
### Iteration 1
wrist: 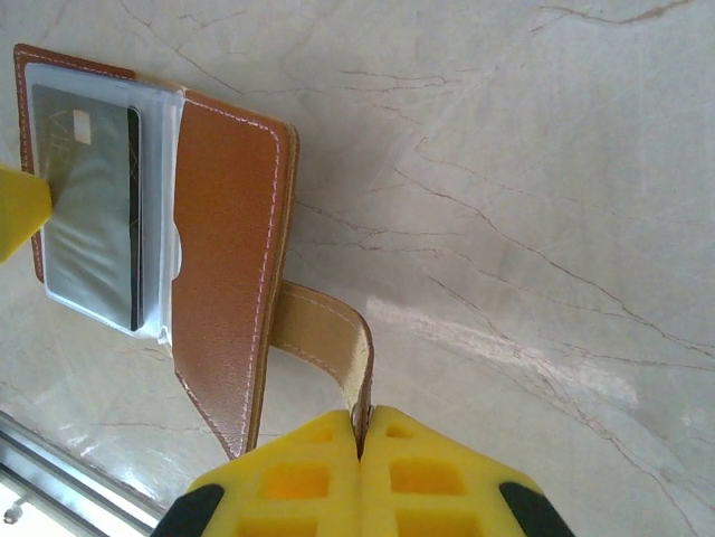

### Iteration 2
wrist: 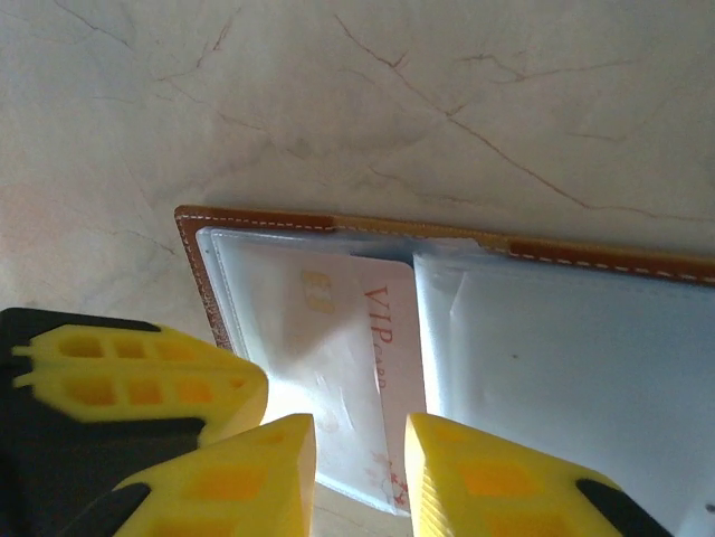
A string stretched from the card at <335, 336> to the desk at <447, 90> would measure 0.071m.
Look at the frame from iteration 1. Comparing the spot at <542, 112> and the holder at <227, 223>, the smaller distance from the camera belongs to the spot at <542, 112>.
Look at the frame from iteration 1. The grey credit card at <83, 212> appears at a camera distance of 0.168m.
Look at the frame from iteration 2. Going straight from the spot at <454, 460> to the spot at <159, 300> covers 0.148m.
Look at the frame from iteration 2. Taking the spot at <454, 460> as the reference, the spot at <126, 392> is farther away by 0.033m.
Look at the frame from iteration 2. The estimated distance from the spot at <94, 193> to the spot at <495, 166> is 0.155m.
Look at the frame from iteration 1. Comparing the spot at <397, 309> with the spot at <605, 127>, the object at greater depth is the spot at <397, 309>.
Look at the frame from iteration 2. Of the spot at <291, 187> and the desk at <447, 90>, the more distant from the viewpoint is the spot at <291, 187>.
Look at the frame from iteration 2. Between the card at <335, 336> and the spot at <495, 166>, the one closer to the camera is the spot at <495, 166>.
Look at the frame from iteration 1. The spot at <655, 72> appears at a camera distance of 0.097m.
